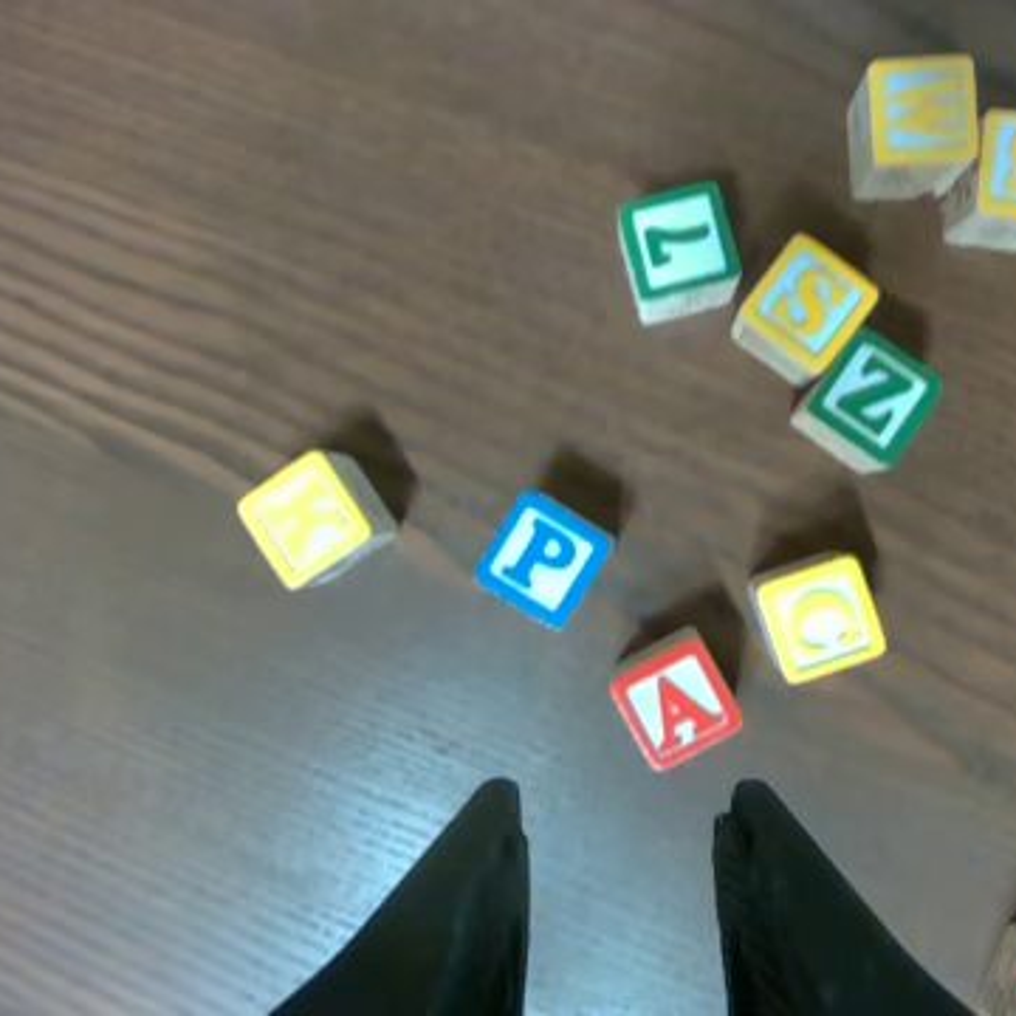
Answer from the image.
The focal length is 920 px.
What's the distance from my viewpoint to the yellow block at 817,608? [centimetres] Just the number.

26.1

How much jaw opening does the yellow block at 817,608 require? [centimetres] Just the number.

3.1

